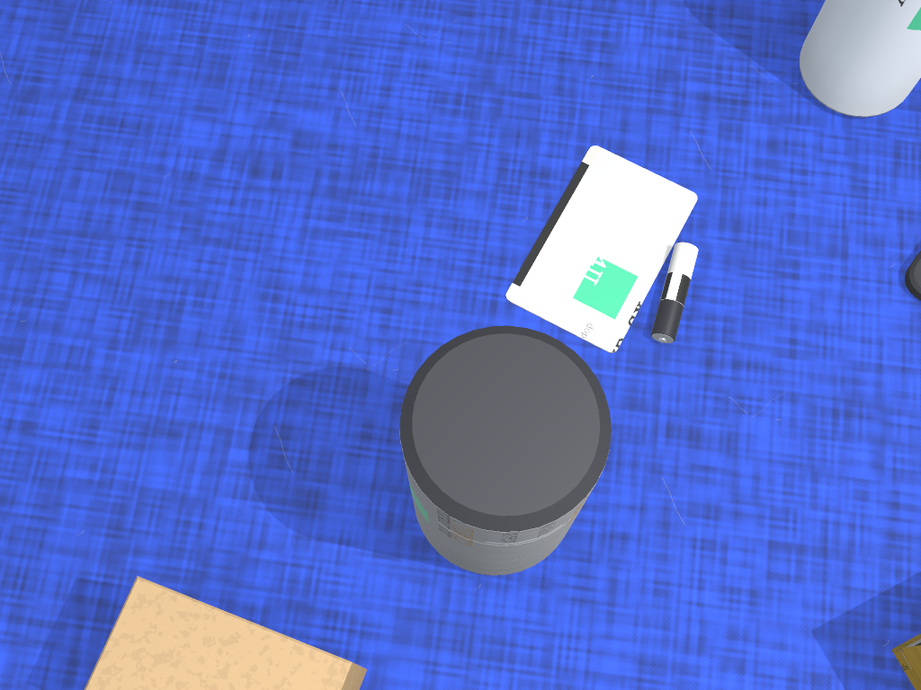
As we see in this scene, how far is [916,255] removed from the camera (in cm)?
49.4

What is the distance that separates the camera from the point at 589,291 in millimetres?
489

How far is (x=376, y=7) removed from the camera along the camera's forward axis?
0.535 m

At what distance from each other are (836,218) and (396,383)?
0.687 ft

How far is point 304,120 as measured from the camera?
0.516 metres

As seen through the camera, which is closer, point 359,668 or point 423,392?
point 423,392

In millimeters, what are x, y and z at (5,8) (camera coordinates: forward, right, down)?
(535, -216, -160)

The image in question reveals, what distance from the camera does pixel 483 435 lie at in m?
0.345

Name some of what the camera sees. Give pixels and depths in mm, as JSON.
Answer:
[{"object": "card", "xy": [602, 248], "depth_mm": 496}]

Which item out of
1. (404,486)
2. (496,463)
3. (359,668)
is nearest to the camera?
(496,463)

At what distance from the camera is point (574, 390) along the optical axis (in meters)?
0.350

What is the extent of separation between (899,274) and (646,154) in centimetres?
12.3

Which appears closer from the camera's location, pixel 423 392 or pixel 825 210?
pixel 423 392

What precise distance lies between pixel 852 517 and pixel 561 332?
141mm

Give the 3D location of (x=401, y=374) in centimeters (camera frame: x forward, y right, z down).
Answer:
(47.8, -2.5, 1.2)

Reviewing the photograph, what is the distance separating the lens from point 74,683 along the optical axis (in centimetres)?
43.9

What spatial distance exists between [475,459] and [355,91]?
24.1cm

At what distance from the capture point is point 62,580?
0.451 meters
